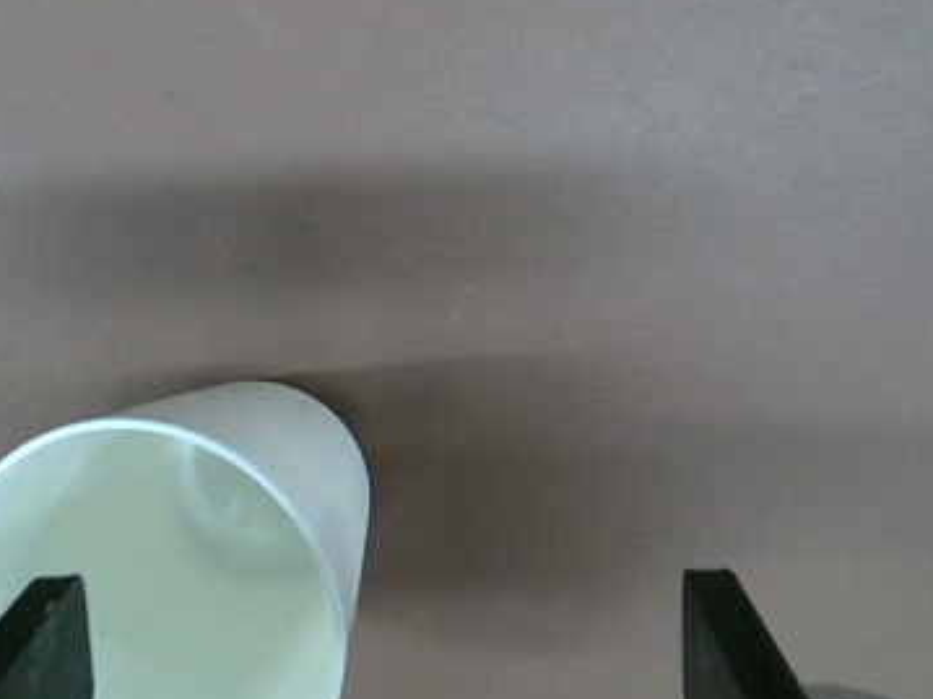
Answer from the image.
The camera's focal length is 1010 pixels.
**Question:** Is the tipped cup at x=159, y=648 to the gripper's left or to its right?
**Answer:** Left

**Question:** Up or down from the gripper's aim in the wrist cam: how far to the tipped cup at x=159, y=648?
**Answer:** Down: 3.7 cm

**Question:** depth of the tipped cup at x=159, y=648
**Answer:** About 21.4 cm

